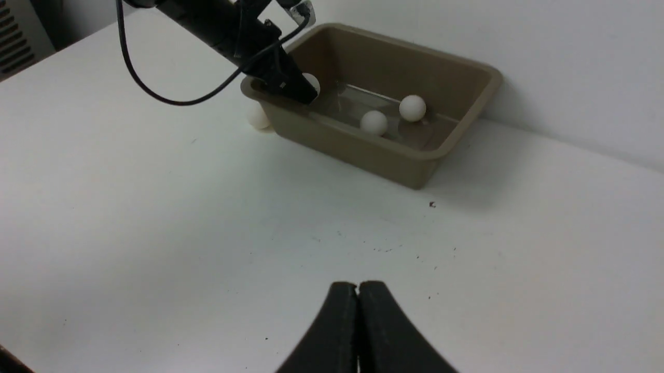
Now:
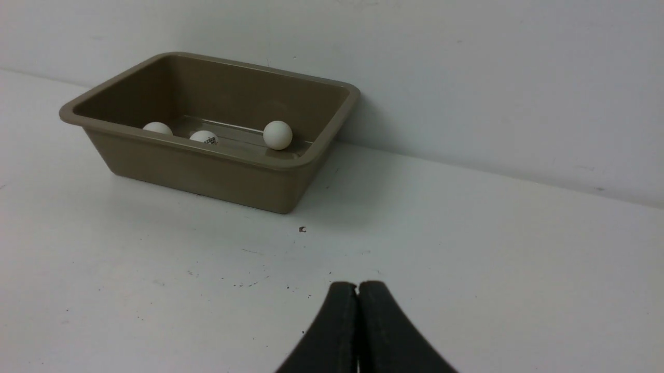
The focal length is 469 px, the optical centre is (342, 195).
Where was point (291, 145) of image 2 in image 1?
[424, 117]
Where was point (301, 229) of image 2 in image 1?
[431, 204]
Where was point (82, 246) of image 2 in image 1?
[258, 200]
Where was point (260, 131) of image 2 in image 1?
[397, 101]
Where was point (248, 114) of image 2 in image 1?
[391, 84]
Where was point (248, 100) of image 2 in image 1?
[392, 72]
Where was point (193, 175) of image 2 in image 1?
[344, 148]
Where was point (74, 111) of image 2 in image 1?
[251, 85]
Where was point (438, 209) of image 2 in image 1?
[564, 198]
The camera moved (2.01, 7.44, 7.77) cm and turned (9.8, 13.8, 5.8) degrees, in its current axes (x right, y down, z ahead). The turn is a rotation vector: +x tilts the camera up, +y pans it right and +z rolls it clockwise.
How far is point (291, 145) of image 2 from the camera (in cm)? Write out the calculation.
Match in image 1: (424, 117)
Lens distortion: small
Without the rotation = (424, 117) rotated by (-9.8, -13.8, -5.8) degrees = (306, 197)
Disparity in y = 197 - 145 = 52 px
Pixels from centre = 197 - 195 = 2 px
Depth = (focal length * move down - pixels from centre * move ahead) / disparity = (469 * 7.44 - 2 * 7.77) / 52 = (3489.36 - 15.54) / 52 = 3473.82 / 52 = 66.8 cm
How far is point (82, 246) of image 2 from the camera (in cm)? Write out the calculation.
Match in image 1: (258, 200)
Lens distortion: small
Without the rotation = (258, 200) rotated by (-9.8, -13.8, -5.8) degrees = (136, 301)
Disparity in y = 301 - 246 = 55 px
Pixels from centre = 301 - 195 = 106 px
Depth = (focal length * move down - pixels from centre * move ahead) / disparity = (469 * 7.44 - 106 * 7.77) / 55 = (3489.36 - 823.62) / 55 = 2665.74 / 55 = 48.5 cm
